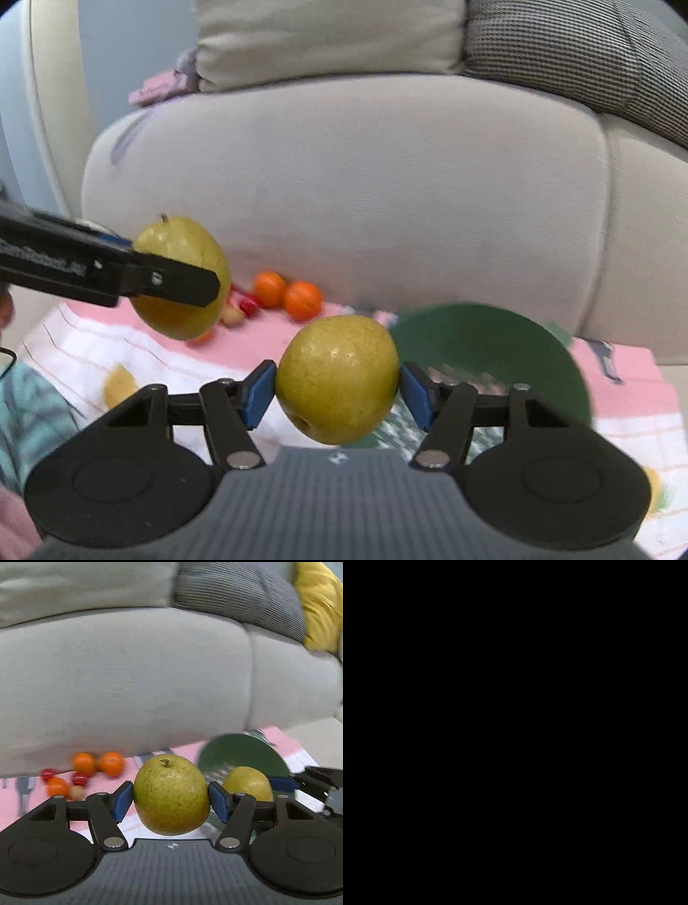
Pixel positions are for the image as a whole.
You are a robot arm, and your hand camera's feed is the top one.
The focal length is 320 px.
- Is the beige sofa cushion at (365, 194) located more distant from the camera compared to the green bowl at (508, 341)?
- yes
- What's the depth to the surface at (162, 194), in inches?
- Somewhere near 18.6 inches.
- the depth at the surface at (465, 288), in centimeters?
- Around 36.3 centimeters.
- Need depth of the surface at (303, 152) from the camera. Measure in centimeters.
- Around 37.4 centimeters.
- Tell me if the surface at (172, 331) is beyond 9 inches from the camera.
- no
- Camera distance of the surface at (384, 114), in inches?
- The camera is 13.1 inches from the surface at (384, 114).
